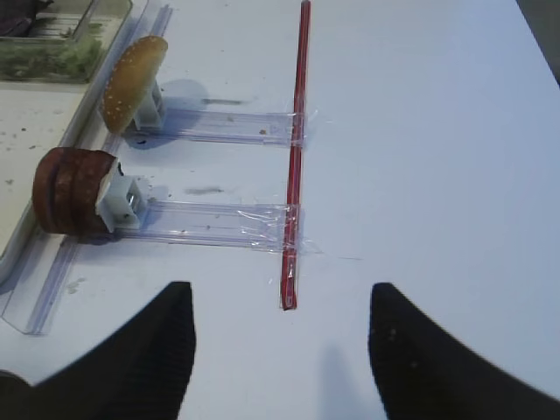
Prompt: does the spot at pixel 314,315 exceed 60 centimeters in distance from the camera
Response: no

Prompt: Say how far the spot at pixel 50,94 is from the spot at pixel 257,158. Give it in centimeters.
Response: about 22.0 centimeters

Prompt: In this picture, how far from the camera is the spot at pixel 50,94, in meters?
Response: about 0.424 meters

